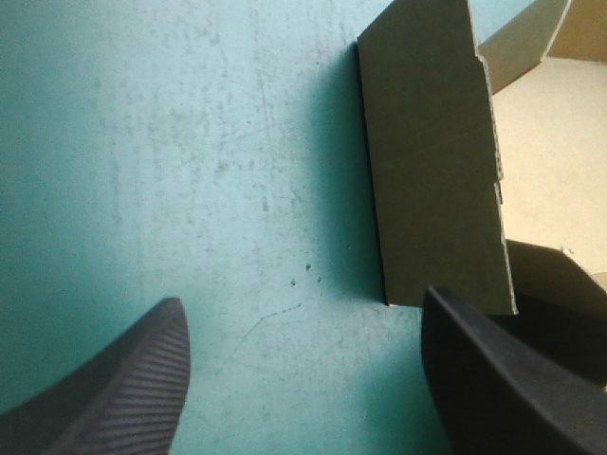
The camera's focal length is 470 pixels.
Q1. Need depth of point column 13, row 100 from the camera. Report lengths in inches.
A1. 8.8 in from the camera.

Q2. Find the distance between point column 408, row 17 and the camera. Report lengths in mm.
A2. It's 248 mm away.

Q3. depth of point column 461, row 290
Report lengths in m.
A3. It's about 0.220 m away.

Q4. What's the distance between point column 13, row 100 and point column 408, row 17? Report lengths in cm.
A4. Roughly 19.9 cm.

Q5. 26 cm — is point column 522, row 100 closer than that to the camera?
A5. no

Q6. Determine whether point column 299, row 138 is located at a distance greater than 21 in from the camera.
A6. no

